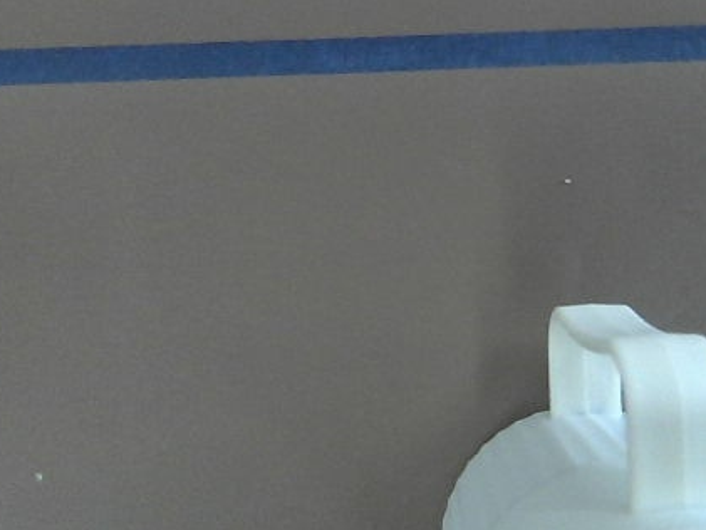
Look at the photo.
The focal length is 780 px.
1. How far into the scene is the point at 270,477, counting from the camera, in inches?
About 8.7 in
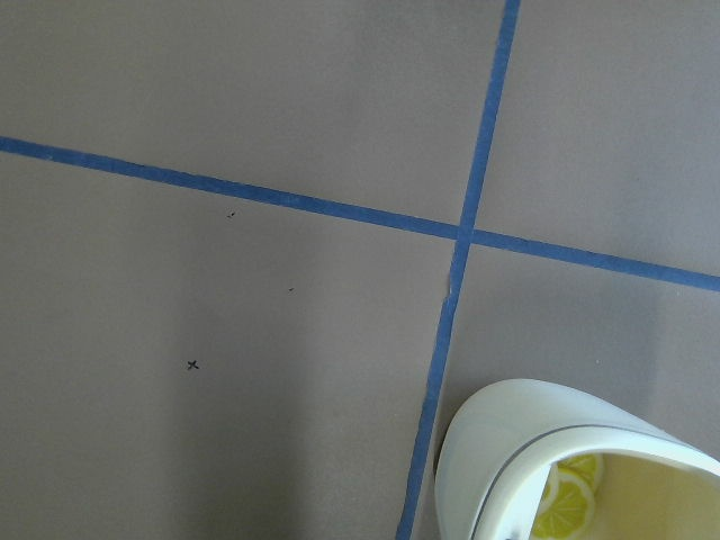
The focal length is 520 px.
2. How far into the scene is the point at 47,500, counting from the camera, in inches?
About 14.3 in
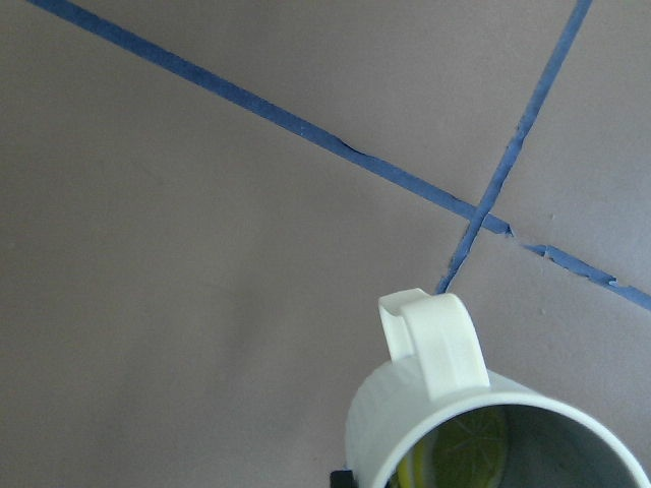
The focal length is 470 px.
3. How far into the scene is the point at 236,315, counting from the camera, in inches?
About 12.1 in
